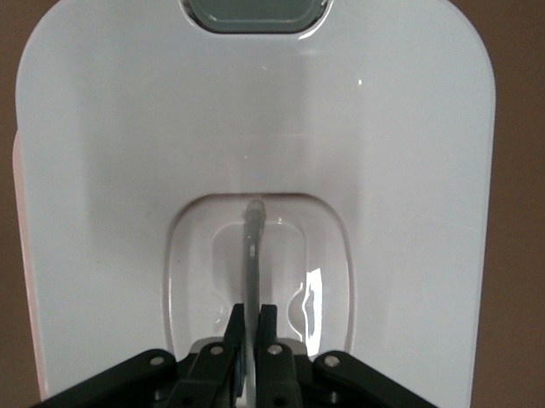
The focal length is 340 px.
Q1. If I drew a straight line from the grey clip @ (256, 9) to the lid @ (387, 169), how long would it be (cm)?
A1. Roughly 10 centimetres.

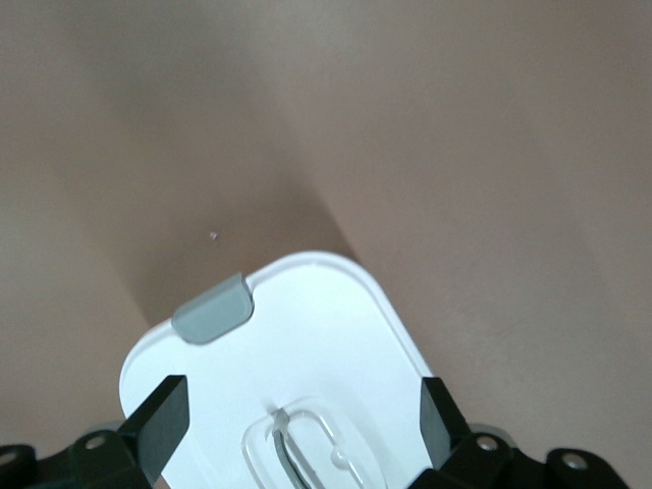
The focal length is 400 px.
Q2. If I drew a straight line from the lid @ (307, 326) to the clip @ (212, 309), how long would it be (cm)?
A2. Roughly 7 centimetres.

